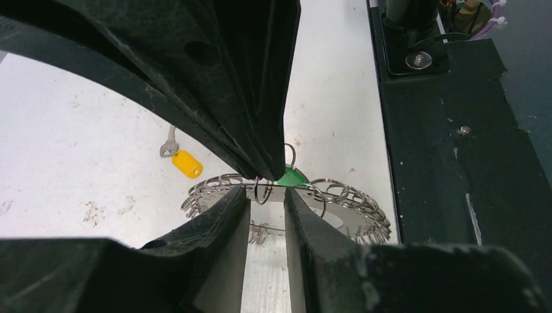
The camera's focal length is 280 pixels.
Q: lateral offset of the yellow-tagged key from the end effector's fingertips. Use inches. left by 4.2 inches
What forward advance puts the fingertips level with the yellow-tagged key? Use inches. 5.4 inches
